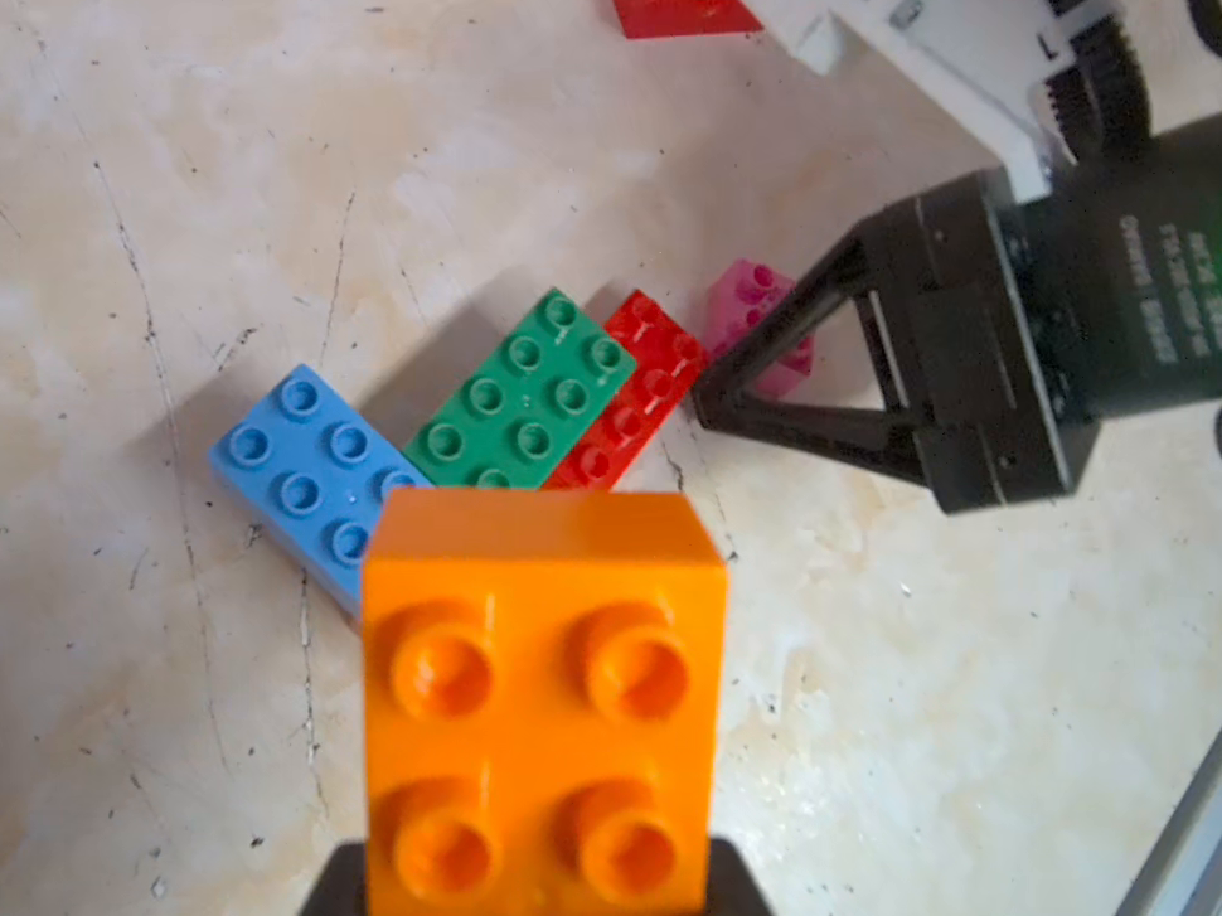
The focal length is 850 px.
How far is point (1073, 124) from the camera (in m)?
0.197
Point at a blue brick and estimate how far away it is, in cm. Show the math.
Location: (308, 464)
Opposite edges: (277, 542), (381, 436)
Apparent size = √((381 - 277)² + (542 - 436)²) = 148 px
True size ≈ 3.4 cm
Distance from the camera = focal length · true size / apparent size = 850 · 3.4 / 148 = 19.5 cm
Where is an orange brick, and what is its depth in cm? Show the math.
Location: (543, 605)
Opposite edges: (371, 832), (706, 832)
Apparent size = 706 - 371 = 335 px
True size ≈ 3.1 cm
Distance from the camera = focal length · true size / apparent size = 850 · 3.1 / 335 = 7.9 cm
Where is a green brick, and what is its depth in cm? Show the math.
Location: (502, 432)
Opposite edges: (479, 369), (568, 451)
Apparent size = √((568 - 479)² + (451 - 369)²) = 121 px
True size ≈ 3.2 cm
Distance from the camera = focal length · true size / apparent size = 850 · 3.2 / 121 = 22.5 cm
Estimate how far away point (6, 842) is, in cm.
19.2
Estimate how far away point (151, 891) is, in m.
0.196
